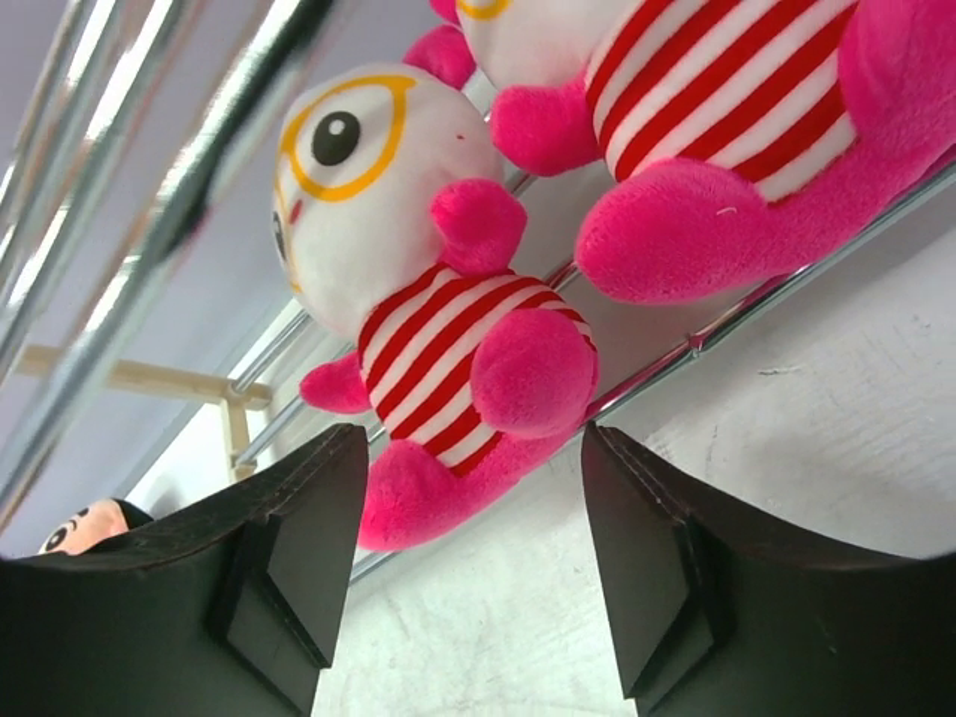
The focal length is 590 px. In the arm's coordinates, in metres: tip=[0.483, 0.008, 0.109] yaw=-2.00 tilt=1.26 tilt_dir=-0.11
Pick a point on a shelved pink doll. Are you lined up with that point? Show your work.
Shelved pink doll: at (396, 220)
Going straight down, the gripper lands at: (540, 441)
Gap right in the image ≈ -0.041 m
Gap up in the image ≈ 0.077 m
Image right, in the arm's axes = (cos(yaw), sin(yaw)) = (cos(-2.00), sin(-2.00)) = (-0.416, -0.909)
Image up, in the arm's axes = (-sin(yaw), cos(yaw)) = (0.909, -0.416)
Move = gap right × image right + gap up × image up = -0.041 × (-0.416, -0.909) + 0.077 × (0.909, -0.416) = (0.087, 0.005) m
New position = tip + move = (0.483, 0.008) + (0.087, 0.005) = (0.570, 0.013) m
Distance to move = √(0.087² + 0.005²) = 0.087 m
Lined up (within 0.02 m)? 0.087 ≥ 0.02, so no
